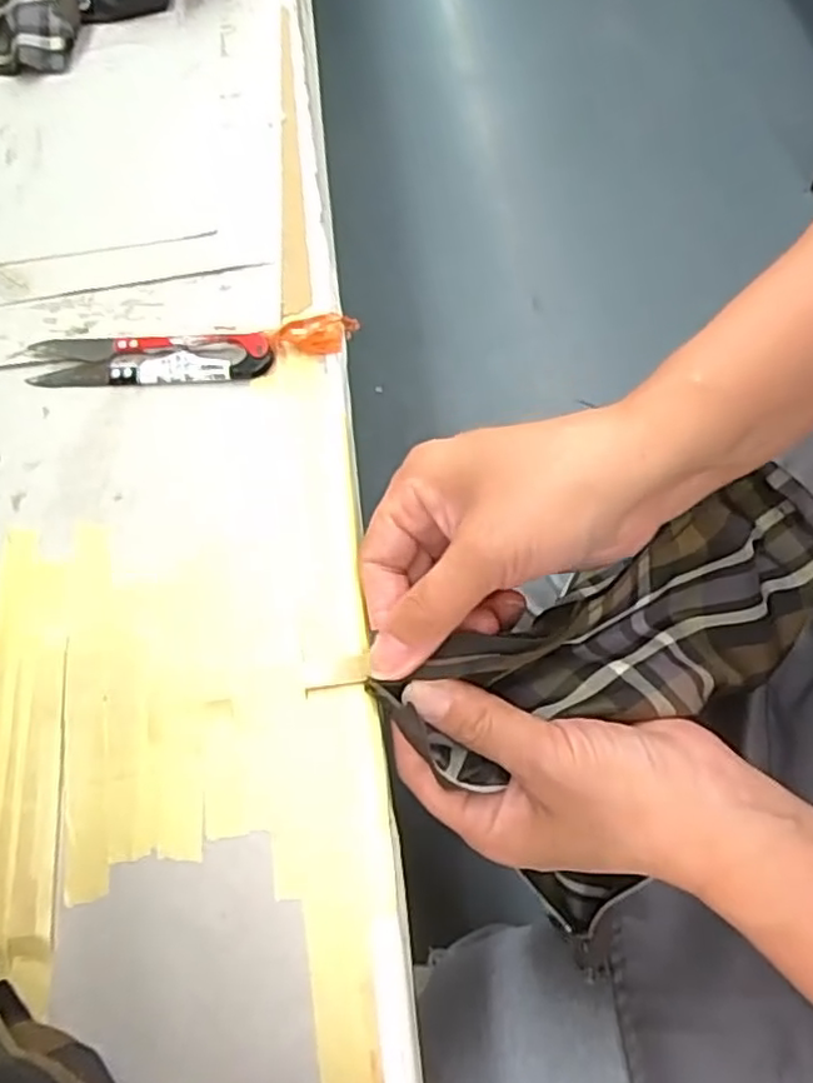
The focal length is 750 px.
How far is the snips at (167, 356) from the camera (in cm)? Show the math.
Edge pixels: (33, 362), (276, 354)
True size ~ 10.3 cm
Size in the image = sqrt((276 - 33)**2 + (362 - 354)**2) = 243 px
Distance = focal length * true size / size in the image = 750 * 10.3 / 243 = 31.8 cm
